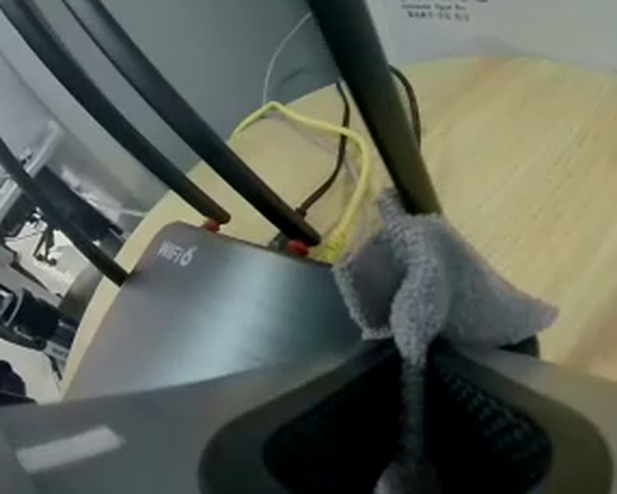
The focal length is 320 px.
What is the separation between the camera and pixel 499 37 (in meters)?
0.220

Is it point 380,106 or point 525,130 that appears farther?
point 525,130

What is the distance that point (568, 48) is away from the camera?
176 mm

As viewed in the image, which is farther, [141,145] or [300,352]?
[141,145]

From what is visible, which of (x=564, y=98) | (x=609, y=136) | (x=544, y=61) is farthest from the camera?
(x=544, y=61)

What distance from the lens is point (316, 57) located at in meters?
0.592

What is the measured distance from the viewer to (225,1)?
427 millimetres

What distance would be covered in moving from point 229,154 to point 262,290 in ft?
0.219

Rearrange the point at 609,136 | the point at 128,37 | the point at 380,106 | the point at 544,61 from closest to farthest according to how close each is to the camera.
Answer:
the point at 380,106
the point at 128,37
the point at 609,136
the point at 544,61

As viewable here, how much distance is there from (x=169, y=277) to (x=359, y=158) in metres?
0.156

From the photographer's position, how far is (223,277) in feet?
0.614

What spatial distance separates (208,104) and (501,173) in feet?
1.393

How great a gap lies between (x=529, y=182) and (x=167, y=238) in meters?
0.244

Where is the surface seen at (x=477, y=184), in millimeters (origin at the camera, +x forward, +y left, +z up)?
(182, -105, 37)

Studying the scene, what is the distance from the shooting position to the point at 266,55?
512 mm

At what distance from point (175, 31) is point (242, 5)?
13.4 centimetres

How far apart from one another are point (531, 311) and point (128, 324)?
0.226 m

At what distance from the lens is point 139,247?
34.2 cm

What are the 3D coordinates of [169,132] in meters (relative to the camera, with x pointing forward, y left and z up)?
(0.422, 0.189, 0.142)

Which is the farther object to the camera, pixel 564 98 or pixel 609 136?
pixel 564 98

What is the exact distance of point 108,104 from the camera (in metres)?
0.177

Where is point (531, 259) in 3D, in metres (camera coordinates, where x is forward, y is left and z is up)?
(0.144, -0.113, -0.011)

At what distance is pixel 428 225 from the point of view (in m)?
0.105
